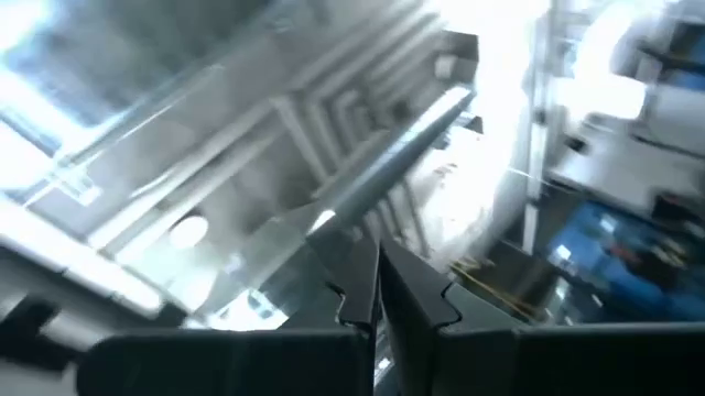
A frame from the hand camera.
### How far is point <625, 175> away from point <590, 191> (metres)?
0.39m

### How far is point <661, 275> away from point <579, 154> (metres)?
1.57m

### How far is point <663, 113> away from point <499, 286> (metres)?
2.64m

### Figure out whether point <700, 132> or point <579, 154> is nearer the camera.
point <700, 132>

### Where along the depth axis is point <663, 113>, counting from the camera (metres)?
3.54m

